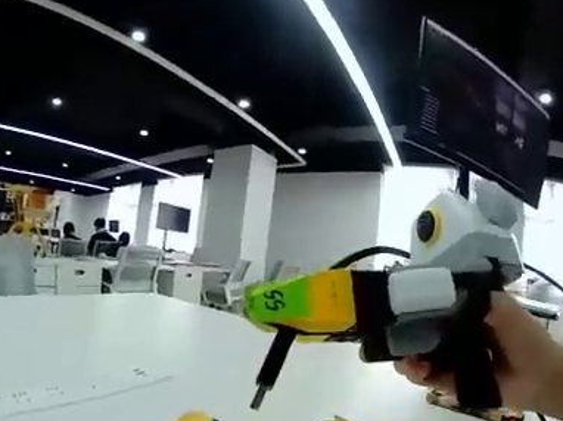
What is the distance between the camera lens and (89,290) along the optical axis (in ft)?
6.387

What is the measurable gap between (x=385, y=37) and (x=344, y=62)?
490 mm

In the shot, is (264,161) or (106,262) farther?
(264,161)

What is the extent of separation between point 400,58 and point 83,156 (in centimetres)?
549.0

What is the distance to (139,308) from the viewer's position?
0.731m

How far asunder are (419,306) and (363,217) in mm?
4813

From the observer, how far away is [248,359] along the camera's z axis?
454mm

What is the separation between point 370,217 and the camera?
4726 mm

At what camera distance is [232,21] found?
7.831 ft

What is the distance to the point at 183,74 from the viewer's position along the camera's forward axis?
9.189ft

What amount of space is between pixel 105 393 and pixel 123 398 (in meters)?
0.022

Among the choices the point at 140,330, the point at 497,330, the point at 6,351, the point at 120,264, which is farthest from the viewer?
the point at 120,264

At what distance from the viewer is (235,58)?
2920 mm

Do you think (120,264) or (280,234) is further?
(280,234)

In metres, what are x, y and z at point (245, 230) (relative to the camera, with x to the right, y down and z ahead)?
(-0.481, 0.264, 4.153)

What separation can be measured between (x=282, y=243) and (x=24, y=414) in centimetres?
525.0

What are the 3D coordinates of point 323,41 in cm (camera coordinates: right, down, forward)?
(39.5, -157.6, 256.0)

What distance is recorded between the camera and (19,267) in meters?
0.935

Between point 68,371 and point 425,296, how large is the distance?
39.2cm

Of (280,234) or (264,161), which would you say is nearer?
(264,161)

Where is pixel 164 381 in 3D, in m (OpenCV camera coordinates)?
(-0.144, 0.206, 0.319)

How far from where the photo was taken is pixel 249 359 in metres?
0.456

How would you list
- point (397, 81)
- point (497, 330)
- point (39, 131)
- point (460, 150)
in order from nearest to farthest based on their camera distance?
point (497, 330)
point (460, 150)
point (397, 81)
point (39, 131)
